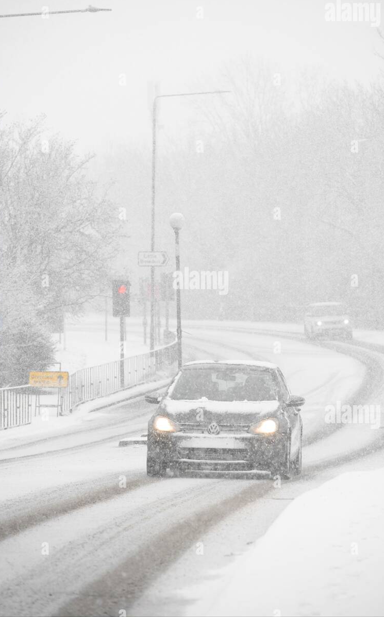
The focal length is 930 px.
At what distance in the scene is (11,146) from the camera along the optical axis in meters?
34.9

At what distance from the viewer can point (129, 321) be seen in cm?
7468

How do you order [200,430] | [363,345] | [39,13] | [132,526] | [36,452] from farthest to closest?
1. [363,345]
2. [39,13]
3. [36,452]
4. [200,430]
5. [132,526]

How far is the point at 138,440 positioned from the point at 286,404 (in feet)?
17.6

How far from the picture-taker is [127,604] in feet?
19.5

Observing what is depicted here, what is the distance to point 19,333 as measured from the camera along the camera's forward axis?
30.0m

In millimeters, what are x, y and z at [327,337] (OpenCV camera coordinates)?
(7034, 1504, 48504)

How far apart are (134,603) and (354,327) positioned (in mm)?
54996

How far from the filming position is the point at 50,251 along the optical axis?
33918 mm

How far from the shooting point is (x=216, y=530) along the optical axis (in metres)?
8.39

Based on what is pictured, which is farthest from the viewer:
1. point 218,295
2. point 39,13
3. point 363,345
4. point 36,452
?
point 218,295

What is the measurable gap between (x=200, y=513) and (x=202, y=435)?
93.0 inches

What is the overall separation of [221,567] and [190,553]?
562 mm

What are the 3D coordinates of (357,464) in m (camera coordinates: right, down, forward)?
(2.46, 2.31, 13.79)

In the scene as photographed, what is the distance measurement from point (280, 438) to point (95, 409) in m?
14.3

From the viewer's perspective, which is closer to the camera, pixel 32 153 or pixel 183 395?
pixel 183 395

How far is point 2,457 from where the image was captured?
16291 millimetres

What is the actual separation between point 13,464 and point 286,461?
509 cm

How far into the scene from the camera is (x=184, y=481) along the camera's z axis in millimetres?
11619

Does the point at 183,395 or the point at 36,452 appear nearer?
the point at 183,395

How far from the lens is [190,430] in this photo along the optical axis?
11.6 m

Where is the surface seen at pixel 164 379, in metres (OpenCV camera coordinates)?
(-0.96, 2.51, 32.96)

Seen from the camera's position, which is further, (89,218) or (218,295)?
(218,295)
